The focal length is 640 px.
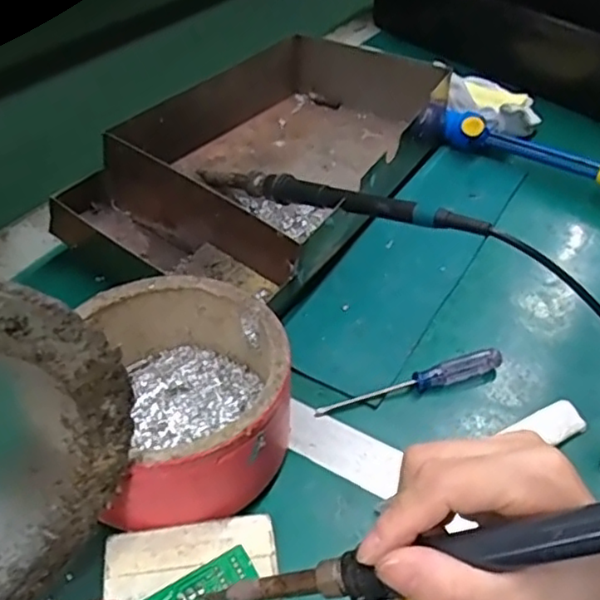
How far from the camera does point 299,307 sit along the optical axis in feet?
1.404

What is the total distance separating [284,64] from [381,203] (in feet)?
0.902

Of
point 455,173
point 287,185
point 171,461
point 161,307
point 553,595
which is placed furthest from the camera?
point 455,173

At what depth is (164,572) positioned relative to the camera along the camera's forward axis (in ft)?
0.932

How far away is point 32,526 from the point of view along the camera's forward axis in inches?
10.19

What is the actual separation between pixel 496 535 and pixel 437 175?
40.6cm

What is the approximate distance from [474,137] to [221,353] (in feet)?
1.045

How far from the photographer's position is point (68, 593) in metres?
0.294

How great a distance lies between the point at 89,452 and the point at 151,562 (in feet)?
0.254

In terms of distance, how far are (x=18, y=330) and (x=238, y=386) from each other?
19.4cm

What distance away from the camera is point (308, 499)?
0.330 metres

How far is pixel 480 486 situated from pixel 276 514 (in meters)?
0.153

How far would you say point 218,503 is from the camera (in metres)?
0.302

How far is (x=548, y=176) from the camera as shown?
21.70 inches

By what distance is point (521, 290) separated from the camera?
445mm

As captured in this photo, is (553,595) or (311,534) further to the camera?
(311,534)

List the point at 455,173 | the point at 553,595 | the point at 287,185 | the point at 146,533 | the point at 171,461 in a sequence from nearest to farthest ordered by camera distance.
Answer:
1. the point at 553,595
2. the point at 171,461
3. the point at 146,533
4. the point at 287,185
5. the point at 455,173

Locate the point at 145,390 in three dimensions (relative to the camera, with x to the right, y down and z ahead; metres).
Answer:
(-0.086, 0.050, 0.353)

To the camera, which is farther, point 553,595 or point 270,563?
point 270,563

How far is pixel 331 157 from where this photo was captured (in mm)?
544

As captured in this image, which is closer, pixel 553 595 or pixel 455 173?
pixel 553 595

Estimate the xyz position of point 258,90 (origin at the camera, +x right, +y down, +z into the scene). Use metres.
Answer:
(-0.039, -0.193, 0.591)

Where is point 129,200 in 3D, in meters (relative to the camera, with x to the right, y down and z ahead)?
(-0.119, -0.069, 0.445)
